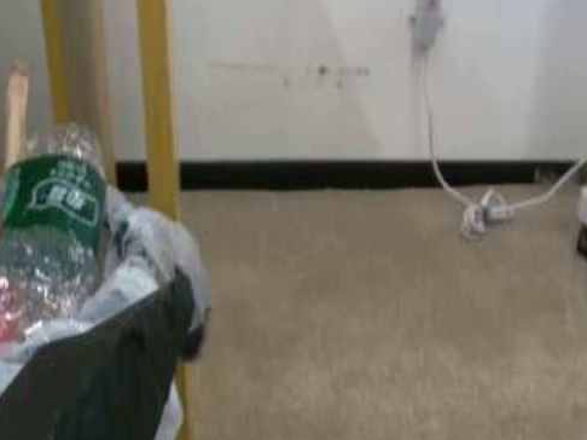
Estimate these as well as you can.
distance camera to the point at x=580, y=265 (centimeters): 114
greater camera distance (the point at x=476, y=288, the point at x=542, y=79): point at x=542, y=79
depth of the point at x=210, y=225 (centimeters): 125
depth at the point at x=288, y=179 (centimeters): 143
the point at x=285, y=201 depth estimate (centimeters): 135
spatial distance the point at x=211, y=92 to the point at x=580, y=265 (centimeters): 86
